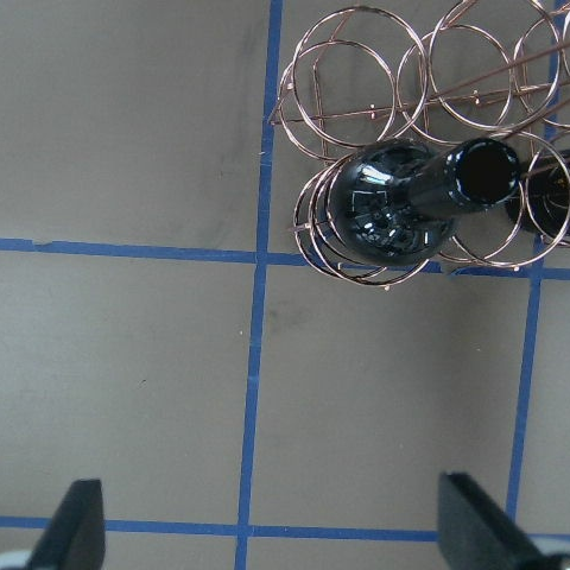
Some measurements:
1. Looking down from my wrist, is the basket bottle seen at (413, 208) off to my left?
nope
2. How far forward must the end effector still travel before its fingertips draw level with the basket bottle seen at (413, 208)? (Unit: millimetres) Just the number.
111
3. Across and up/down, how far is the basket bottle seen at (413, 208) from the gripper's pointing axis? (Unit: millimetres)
right: 78; up: 85
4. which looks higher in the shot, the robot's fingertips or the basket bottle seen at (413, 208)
the basket bottle seen at (413, 208)
